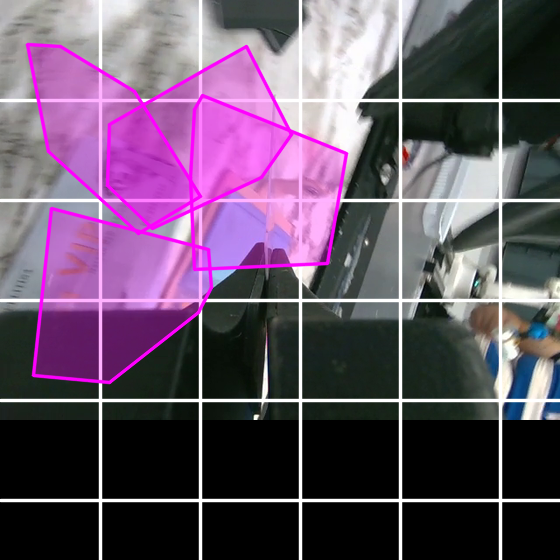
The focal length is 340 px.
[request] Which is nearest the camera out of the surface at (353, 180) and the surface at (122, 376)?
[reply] The surface at (122, 376)
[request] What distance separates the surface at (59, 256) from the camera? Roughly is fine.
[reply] 6 in
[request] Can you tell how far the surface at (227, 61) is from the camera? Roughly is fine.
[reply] 9 in
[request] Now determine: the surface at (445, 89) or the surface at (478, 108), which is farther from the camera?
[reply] The surface at (478, 108)
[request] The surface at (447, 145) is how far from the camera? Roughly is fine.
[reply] 17 in
